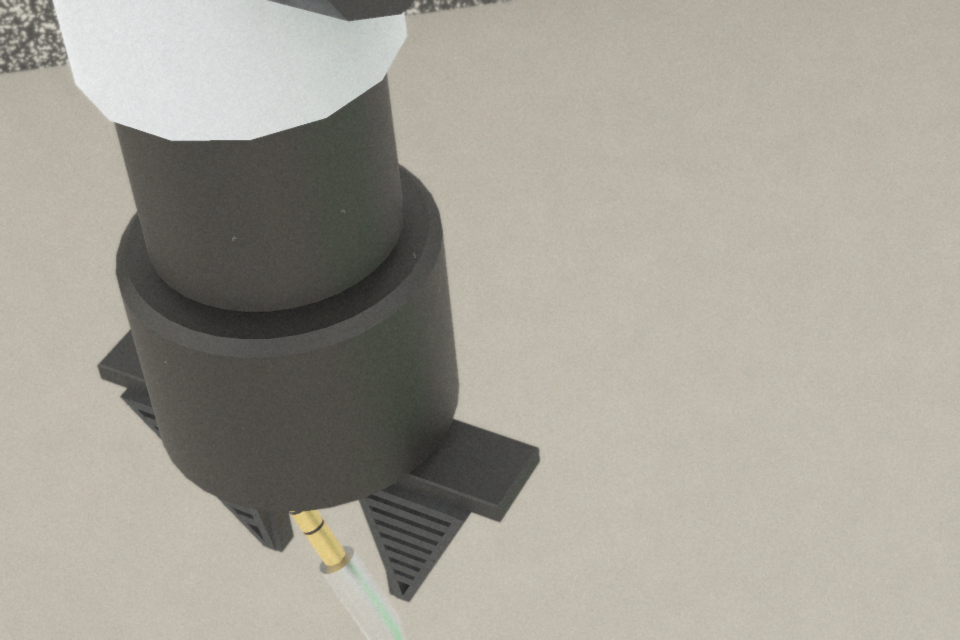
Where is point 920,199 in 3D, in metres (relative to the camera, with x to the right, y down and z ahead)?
(0.561, -0.153, 2.294)

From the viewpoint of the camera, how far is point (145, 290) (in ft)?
1.305

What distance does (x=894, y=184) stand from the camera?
7.609ft

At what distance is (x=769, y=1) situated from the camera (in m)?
2.667

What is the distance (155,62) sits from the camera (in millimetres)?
336

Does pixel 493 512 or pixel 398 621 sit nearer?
pixel 493 512

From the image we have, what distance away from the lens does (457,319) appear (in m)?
2.131

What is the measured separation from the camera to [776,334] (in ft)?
6.895

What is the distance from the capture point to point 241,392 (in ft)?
1.287

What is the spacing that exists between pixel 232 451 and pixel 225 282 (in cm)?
4.6

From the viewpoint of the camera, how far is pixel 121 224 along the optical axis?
2.282 m

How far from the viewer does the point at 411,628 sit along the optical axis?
5.834 ft

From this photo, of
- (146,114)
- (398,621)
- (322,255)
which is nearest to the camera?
(146,114)

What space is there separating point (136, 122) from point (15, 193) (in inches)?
81.07

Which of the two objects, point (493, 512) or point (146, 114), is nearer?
point (146, 114)

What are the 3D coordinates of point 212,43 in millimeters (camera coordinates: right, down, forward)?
(-49, -51, 332)

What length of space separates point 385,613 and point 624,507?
1.417 metres

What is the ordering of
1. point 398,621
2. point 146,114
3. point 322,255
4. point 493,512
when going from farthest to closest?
point 398,621
point 493,512
point 322,255
point 146,114

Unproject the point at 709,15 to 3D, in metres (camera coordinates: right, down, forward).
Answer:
(0.336, -0.446, 2.640)

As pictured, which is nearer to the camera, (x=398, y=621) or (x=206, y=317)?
(x=206, y=317)

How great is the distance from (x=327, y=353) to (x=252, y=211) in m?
0.038

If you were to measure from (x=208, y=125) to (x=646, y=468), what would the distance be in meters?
1.623

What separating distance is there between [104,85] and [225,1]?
0.037 meters
